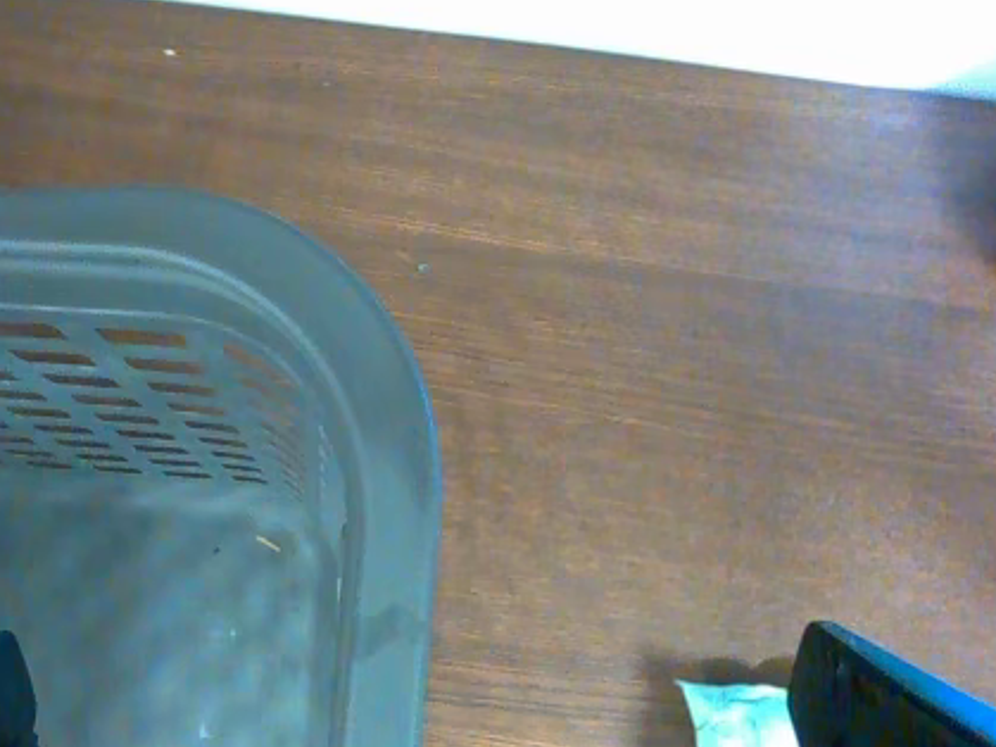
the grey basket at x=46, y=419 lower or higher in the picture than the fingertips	higher
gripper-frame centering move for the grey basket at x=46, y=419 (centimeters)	15.4 to the left / 7.6 down
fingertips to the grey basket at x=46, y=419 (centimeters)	27.3
